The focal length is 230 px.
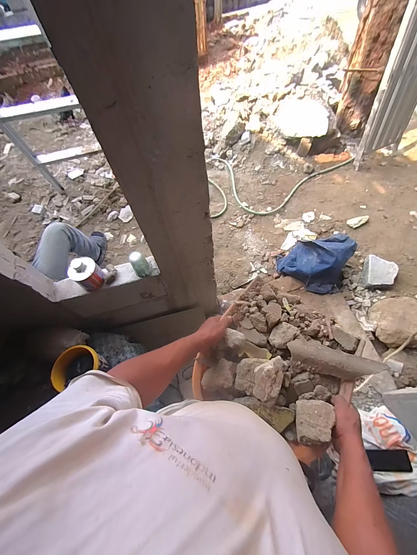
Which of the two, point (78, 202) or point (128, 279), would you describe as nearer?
point (128, 279)

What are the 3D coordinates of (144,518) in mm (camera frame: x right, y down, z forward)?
(-45, 170, 165)

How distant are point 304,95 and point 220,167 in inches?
36.58

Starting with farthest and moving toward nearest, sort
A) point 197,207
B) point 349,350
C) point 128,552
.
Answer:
1. point 197,207
2. point 349,350
3. point 128,552

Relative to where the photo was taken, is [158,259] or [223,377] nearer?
[223,377]

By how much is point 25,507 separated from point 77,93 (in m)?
0.514

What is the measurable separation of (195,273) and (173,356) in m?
0.557

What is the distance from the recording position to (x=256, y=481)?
0.235 meters

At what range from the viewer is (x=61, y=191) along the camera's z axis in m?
2.117

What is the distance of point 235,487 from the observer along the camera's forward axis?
8.42 inches

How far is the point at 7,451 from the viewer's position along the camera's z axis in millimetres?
177

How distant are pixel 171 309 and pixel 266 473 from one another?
1.009 m

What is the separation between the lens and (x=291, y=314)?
657mm

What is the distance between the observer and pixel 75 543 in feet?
0.475

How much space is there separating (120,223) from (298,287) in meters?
1.520

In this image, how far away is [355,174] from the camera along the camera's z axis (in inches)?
81.72

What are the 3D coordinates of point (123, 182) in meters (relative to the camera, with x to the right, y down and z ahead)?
(-0.196, -0.218, 0.538)

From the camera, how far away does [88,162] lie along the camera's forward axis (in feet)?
7.474

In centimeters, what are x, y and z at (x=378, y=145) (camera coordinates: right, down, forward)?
(148.0, -114.8, 203.1)

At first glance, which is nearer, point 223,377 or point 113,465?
point 113,465

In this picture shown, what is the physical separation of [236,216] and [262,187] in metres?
0.416

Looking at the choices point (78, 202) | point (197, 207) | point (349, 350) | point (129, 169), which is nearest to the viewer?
point (129, 169)

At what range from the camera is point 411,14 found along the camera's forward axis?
141.2 cm
